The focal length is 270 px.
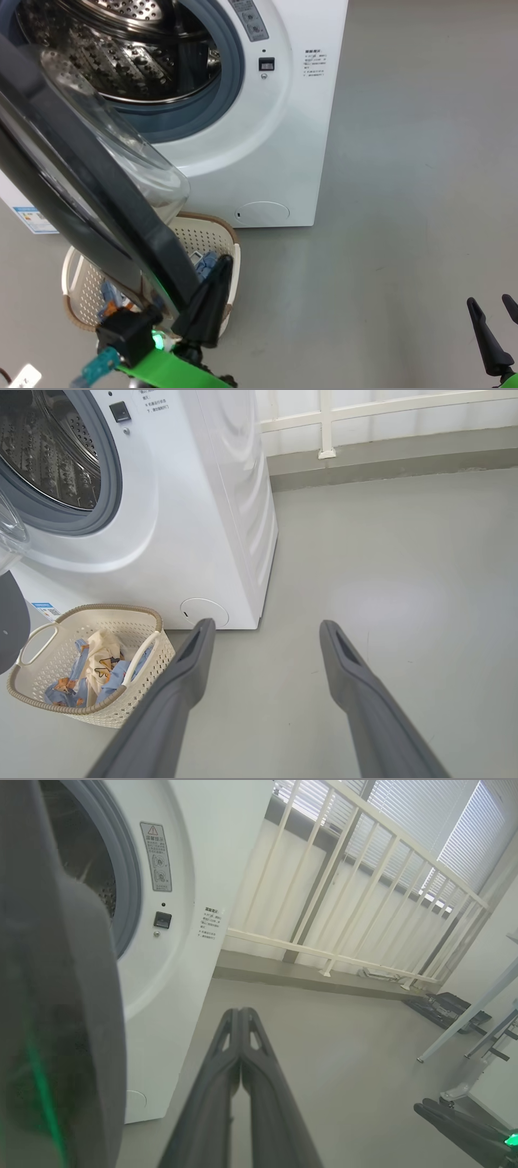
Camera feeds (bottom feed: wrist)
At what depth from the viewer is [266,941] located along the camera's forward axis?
1.427m

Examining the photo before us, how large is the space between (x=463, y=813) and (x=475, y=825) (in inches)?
6.40

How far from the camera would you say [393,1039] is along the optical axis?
4.565 feet

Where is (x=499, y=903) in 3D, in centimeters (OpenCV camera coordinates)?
(183.0, -53.1, 202.1)

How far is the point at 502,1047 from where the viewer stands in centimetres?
97.9

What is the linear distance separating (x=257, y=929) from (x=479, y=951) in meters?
1.847

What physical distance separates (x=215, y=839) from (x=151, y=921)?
140 millimetres

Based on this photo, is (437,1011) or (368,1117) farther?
(437,1011)

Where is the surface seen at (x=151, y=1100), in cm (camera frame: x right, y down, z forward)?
(-21.0, 25.0, 51.7)

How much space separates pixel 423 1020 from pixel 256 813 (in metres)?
1.870

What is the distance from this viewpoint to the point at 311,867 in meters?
1.310

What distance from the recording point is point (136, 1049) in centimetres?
43.6

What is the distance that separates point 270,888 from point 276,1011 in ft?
1.947

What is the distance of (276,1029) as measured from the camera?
3.631ft

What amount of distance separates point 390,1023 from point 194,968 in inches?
58.30

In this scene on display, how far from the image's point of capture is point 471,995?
2.075 m

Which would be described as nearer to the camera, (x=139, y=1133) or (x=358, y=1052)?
(x=139, y=1133)

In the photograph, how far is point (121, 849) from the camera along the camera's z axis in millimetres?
300

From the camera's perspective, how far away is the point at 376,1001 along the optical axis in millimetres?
1831

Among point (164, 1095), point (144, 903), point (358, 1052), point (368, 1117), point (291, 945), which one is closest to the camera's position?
point (144, 903)

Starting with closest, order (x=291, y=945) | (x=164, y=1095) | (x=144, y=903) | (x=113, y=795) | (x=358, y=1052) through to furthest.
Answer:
1. (x=113, y=795)
2. (x=144, y=903)
3. (x=164, y=1095)
4. (x=358, y=1052)
5. (x=291, y=945)

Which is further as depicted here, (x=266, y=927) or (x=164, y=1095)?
(x=266, y=927)

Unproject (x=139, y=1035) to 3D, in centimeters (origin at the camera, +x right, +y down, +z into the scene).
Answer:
(-19.3, 10.0, 42.6)
